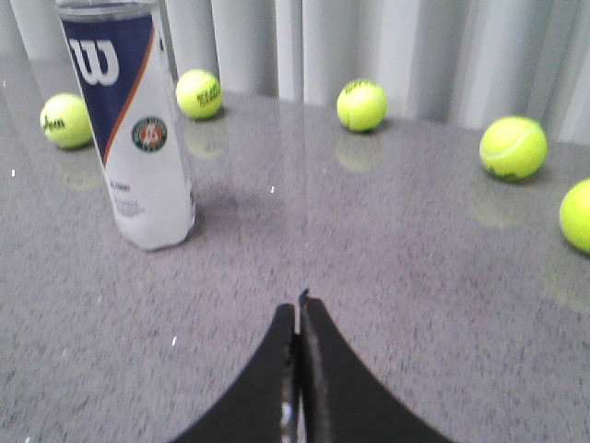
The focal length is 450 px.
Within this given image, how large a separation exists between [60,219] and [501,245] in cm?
44.1

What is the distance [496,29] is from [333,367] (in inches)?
24.27

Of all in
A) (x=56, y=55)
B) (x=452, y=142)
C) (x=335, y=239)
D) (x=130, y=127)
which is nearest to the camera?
(x=130, y=127)

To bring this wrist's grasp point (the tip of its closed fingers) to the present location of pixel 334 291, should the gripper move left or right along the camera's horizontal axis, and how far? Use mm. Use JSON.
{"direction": "right", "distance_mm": 32}

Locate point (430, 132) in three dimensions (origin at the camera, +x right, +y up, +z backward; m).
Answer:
(0.195, 0.110, -0.639)

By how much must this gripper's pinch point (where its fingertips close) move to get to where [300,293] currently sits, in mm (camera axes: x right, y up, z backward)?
(4, -36, -257)

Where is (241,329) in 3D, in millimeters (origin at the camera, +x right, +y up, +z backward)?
(-38, -90, -345)

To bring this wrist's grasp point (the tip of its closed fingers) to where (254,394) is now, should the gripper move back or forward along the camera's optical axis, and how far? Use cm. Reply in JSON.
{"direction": "back", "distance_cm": 4.3}

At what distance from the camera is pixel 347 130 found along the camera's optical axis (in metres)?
0.654

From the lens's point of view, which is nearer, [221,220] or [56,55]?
[221,220]

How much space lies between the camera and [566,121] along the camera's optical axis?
0.604m

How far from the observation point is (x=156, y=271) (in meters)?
0.404

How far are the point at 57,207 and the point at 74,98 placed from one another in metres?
0.183

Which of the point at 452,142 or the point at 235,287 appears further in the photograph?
the point at 452,142

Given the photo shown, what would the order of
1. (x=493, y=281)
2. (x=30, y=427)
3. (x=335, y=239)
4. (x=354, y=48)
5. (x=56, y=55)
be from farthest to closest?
(x=56, y=55)
(x=354, y=48)
(x=335, y=239)
(x=493, y=281)
(x=30, y=427)

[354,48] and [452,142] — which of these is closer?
[452,142]

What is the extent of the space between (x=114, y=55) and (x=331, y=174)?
29.1 centimetres

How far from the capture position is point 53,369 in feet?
1.047

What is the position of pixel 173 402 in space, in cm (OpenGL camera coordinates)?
(-7.6, -12.4, -29.5)

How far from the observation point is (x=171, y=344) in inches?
13.17

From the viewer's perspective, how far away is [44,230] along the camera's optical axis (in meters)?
0.464

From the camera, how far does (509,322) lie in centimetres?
34.3

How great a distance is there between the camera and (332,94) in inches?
28.78

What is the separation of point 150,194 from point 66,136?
0.288 m

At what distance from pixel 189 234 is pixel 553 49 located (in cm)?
50.8

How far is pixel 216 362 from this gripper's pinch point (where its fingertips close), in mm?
225

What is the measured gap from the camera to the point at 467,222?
45.3 cm
